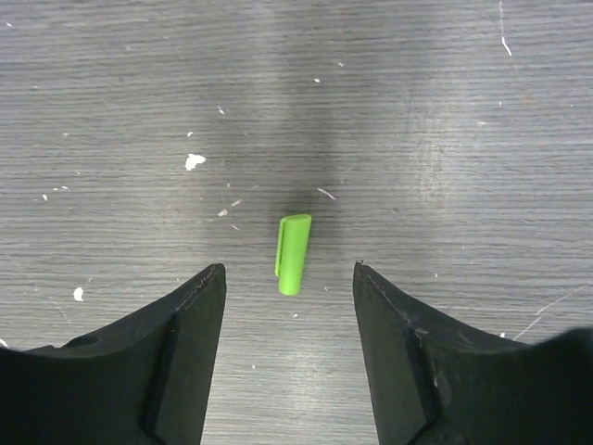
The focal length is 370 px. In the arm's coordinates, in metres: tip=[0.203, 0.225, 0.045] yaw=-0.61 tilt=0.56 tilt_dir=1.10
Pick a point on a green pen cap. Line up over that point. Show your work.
Green pen cap: pixel (295, 226)
Going straight down, the gripper lands at: (292, 246)
Error right in the image: about 0.002 m
Error up in the image: about 0.010 m
Image right, in the arm's axes = (cos(yaw), sin(yaw)) = (cos(-0.61), sin(-0.61)) = (0.820, -0.573)
Image up, in the arm's axes = (-sin(yaw), cos(yaw)) = (0.573, 0.820)
Move = error right * image right + error up * image up = 0.002 * (0.820, -0.573) + 0.010 * (0.573, 0.820) = (0.007, 0.007) m
Goal = tip + move = (0.203, 0.225) + (0.007, 0.007) = (0.210, 0.232) m
Distance to move = sqrt(0.007^2 + 0.007^2) = 0.010 m
Lined up before the move (within 0.02 m)? 0.010 < 0.02, so yes
